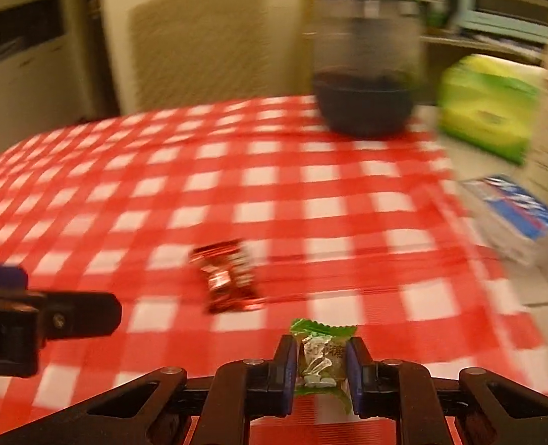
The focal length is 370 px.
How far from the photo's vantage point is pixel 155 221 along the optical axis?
0.999 feet

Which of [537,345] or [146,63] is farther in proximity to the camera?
[146,63]

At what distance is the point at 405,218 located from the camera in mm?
266

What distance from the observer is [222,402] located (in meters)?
0.073

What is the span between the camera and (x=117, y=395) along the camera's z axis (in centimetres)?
7.5

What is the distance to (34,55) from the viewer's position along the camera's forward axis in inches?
85.56

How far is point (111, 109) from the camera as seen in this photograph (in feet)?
10.110

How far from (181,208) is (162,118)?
27.4cm

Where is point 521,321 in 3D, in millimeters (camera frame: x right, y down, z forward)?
(140, 55, 177)

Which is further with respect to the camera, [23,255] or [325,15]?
[325,15]

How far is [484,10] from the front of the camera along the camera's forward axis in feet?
2.604

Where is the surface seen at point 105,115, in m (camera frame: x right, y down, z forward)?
(-1.541, -0.983, 3.098)

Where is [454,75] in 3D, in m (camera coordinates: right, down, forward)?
(0.202, -0.176, 0.379)

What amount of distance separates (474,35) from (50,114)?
2813 millimetres

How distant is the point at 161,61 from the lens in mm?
1042

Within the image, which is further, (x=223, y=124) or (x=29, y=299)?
(x=223, y=124)

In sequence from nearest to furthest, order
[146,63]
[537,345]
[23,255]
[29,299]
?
[29,299] < [537,345] < [23,255] < [146,63]

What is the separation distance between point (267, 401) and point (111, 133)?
0.521 metres

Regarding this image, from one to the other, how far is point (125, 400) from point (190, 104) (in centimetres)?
113.2

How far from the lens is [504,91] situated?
337 millimetres

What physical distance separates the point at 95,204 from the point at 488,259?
34.3 cm

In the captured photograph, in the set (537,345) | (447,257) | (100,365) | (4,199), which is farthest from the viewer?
(4,199)

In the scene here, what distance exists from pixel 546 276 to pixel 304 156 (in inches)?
9.72
